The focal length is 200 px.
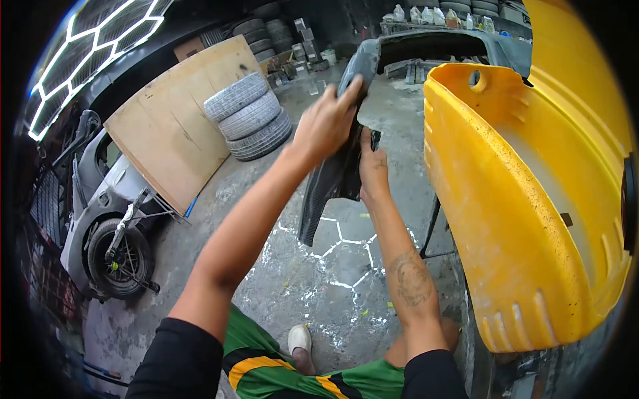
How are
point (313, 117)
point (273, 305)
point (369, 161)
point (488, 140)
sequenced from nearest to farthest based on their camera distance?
point (488, 140) < point (313, 117) < point (369, 161) < point (273, 305)

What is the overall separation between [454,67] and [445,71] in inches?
0.74

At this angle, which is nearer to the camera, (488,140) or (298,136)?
(488,140)

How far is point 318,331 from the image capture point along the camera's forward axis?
2.495ft

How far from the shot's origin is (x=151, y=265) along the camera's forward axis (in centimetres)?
127.8

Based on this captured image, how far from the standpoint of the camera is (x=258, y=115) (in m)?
1.533

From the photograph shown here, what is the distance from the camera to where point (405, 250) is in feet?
1.016

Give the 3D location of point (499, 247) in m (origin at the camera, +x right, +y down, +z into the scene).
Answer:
(0.168, 0.042, 0.141)

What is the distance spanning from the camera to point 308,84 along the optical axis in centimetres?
358.3

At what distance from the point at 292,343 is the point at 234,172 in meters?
1.686

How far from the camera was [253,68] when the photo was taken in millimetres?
2142

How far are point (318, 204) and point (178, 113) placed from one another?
2000 millimetres

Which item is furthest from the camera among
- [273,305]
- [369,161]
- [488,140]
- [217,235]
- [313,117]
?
[273,305]

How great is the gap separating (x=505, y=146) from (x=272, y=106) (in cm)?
183.4

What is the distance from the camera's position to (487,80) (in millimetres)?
226

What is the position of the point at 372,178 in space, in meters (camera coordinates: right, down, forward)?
(0.077, -0.042, 0.335)

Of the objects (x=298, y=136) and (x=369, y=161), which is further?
(x=369, y=161)

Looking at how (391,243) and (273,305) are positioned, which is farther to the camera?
(273,305)

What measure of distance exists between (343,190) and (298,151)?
134 mm

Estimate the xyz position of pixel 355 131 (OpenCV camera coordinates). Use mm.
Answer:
(53, -134, 358)

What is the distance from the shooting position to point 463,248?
0.237m

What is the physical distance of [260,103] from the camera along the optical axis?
5.042ft

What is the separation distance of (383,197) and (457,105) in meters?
0.191
